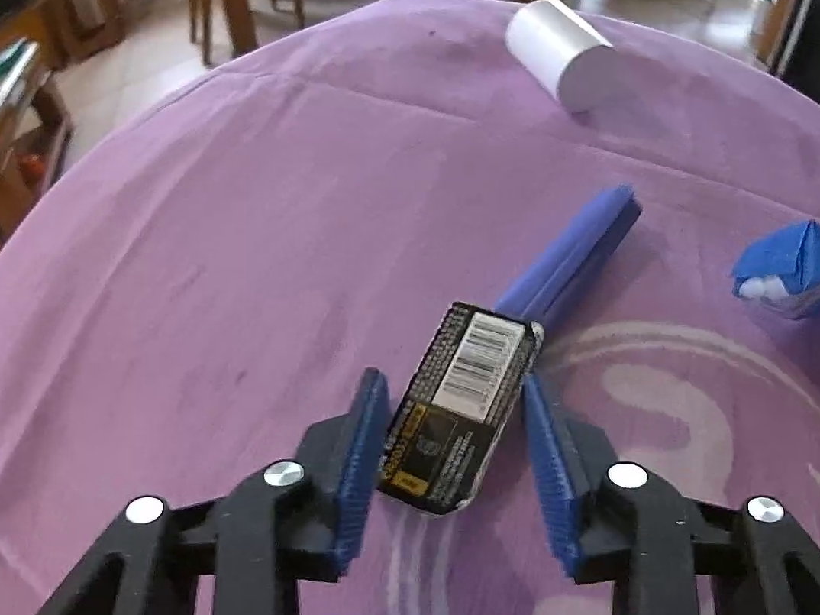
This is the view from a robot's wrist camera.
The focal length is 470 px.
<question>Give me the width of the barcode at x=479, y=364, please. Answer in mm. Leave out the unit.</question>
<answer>15</answer>
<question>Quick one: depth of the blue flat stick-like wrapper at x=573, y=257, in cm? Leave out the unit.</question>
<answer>15.6</answer>
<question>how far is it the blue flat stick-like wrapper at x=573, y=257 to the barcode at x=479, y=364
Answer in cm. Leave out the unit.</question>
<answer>5.4</answer>
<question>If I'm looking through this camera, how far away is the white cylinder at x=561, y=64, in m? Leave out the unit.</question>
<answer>0.209</answer>
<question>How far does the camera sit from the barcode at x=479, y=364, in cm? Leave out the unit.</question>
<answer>12.7</answer>
